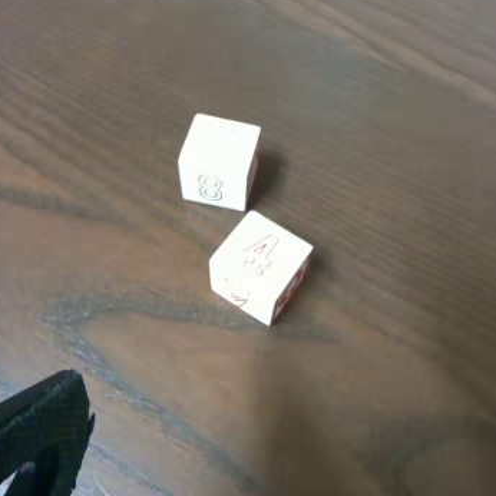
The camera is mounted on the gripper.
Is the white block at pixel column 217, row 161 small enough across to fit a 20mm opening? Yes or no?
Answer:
no
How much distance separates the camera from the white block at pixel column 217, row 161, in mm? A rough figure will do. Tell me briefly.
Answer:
Around 196mm.
